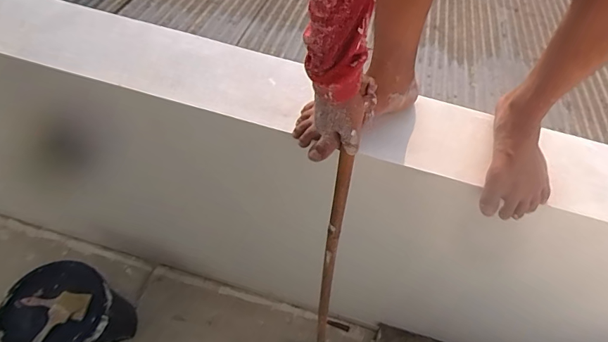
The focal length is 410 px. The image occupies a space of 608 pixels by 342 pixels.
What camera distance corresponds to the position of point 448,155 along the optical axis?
65.5 centimetres

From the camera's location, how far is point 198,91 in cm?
73.0

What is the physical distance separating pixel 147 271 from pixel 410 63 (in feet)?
5.07

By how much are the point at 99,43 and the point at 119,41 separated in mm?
32

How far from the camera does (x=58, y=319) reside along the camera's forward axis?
1.38 meters

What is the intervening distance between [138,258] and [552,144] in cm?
168.4

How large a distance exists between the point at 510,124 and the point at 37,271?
4.946 feet

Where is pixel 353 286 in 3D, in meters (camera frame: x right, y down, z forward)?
(0.160, 0.362, 1.274)

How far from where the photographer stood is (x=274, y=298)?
69.82 inches

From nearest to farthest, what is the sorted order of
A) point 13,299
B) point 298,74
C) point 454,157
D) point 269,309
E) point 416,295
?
point 454,157 → point 298,74 → point 416,295 → point 13,299 → point 269,309

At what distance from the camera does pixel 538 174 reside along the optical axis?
59.4 centimetres

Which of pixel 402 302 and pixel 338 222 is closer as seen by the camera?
pixel 338 222

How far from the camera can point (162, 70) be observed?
2.487 ft

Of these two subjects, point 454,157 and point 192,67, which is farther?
point 192,67

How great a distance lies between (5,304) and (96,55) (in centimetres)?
105.5

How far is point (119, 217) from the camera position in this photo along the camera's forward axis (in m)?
1.38

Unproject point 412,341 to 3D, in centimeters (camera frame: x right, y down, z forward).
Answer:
(42.2, 66.2, 154.0)

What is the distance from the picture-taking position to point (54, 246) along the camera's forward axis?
1864 millimetres

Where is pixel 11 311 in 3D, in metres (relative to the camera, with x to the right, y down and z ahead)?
(-0.902, 0.440, 1.390)

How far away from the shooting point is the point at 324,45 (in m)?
0.41

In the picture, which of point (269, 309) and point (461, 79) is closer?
point (269, 309)

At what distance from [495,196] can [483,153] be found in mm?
89

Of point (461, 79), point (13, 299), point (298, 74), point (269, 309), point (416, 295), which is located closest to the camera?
point (298, 74)
